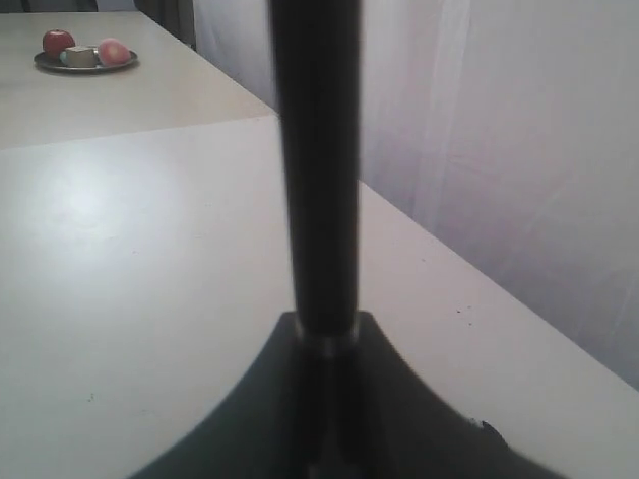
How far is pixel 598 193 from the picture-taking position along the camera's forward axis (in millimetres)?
569

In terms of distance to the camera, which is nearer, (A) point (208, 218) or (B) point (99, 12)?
(A) point (208, 218)

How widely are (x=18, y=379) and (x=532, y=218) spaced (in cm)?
60.5

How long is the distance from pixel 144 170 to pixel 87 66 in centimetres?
77.7

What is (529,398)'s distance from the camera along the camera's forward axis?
0.485 m

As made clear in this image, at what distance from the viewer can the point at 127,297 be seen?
0.574 metres

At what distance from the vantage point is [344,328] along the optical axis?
9.3cm

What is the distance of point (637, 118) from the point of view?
513mm

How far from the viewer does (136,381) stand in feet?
1.557

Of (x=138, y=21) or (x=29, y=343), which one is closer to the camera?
(x=29, y=343)

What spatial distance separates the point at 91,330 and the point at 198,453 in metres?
0.513

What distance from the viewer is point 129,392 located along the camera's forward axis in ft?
1.518

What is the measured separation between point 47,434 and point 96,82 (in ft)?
3.672

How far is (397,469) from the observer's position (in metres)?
0.063

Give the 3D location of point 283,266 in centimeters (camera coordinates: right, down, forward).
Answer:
(-4.6, 3.4, 64.3)

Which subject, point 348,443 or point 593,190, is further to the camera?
point 593,190

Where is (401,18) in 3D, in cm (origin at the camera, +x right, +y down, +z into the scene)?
(13.6, -36.5, 81.7)

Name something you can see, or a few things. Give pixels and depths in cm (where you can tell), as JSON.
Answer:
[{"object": "brush handle", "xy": [316, 168]}, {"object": "pale curtain", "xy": [521, 148], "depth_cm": 65.1}]
